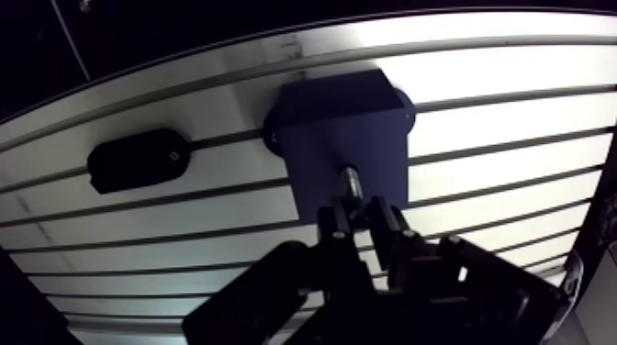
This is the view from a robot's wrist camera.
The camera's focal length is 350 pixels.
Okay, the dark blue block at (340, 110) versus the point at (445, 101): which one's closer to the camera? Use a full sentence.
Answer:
Depth-wise, of the dark blue block at (340, 110) and the point at (445, 101), the nearer is the dark blue block at (340, 110).
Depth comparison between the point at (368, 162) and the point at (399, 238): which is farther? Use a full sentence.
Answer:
Of the point at (368, 162) and the point at (399, 238), the one farther from the camera is the point at (368, 162).
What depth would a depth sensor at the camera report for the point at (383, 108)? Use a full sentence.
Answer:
The point at (383, 108) appears at a camera distance of 7.6 inches.
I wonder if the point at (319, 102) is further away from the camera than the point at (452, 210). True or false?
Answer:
false
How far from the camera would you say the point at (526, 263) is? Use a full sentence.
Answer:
From the lens, the point at (526, 263) is about 15.1 inches away.
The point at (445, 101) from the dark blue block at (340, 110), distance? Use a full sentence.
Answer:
As the crow flies, the point at (445, 101) to the dark blue block at (340, 110) is 4.6 inches.
